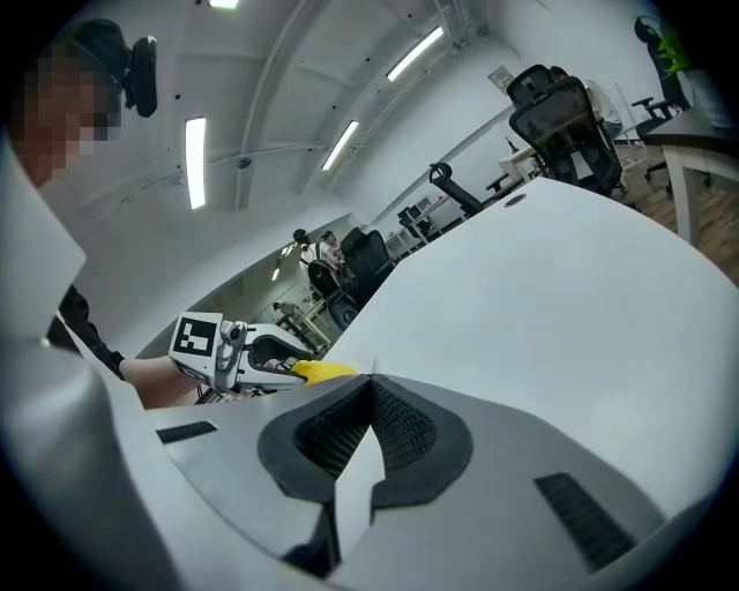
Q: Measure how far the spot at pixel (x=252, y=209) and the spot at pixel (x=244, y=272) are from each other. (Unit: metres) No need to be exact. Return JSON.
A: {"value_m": 1.5}
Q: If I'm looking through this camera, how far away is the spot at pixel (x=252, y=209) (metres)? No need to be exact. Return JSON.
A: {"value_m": 3.3}
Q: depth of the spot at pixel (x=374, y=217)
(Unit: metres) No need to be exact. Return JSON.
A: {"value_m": 5.0}
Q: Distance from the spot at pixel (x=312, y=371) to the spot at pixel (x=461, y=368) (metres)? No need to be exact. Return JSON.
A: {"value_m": 0.2}
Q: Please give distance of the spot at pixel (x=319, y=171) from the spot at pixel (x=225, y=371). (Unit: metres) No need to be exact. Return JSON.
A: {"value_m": 5.0}
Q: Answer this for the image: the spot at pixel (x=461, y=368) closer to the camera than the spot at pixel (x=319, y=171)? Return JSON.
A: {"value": true}
